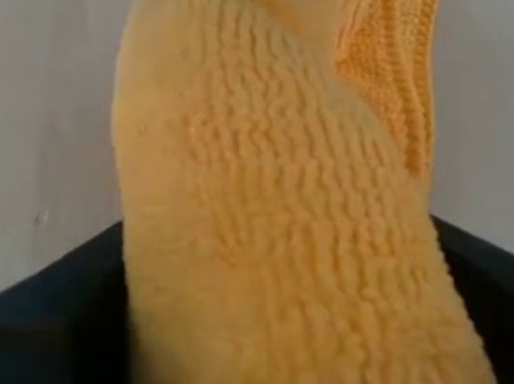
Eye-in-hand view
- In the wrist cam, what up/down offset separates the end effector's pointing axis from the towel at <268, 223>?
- In the eye-in-hand camera, the up/down gap between the gripper's aim and the towel at <268, 223> is 2.4 cm up.
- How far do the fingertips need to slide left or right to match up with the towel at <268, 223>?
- With respect to the gripper tips, the lateral displacement of the towel at <268, 223> is 0.6 cm to the left.
